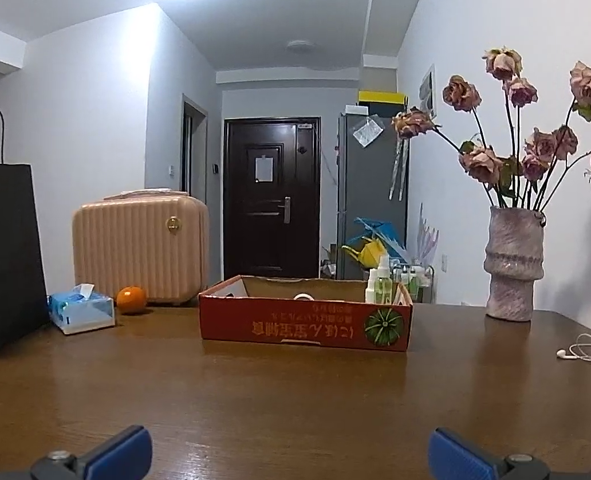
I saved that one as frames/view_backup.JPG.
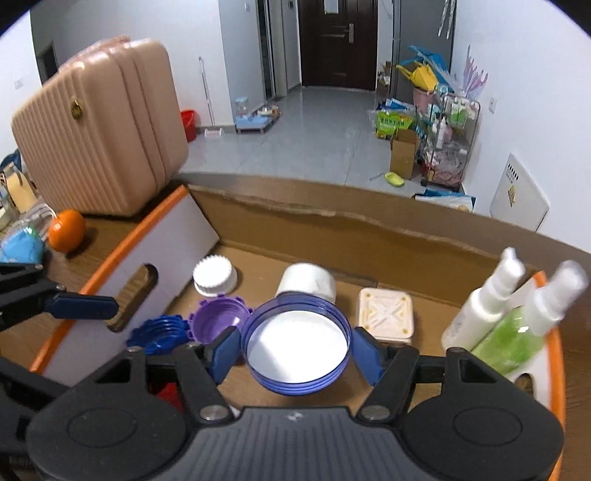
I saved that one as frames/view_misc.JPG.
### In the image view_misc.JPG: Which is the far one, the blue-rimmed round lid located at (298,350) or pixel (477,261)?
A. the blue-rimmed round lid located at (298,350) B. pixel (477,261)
B

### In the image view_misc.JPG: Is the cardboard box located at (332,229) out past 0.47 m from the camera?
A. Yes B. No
B

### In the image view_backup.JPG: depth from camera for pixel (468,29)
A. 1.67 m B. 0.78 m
A

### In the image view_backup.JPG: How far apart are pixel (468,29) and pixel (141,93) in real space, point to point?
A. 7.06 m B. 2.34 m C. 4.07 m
B

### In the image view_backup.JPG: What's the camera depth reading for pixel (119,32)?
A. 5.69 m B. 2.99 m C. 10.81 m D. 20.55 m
B

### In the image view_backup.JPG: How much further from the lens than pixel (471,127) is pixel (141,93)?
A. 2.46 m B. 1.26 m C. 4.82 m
B

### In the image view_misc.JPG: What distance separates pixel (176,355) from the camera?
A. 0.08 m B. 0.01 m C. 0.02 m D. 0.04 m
A

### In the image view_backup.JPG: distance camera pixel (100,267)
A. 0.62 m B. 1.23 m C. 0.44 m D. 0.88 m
D

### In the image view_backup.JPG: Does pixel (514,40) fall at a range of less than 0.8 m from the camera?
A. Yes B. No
B

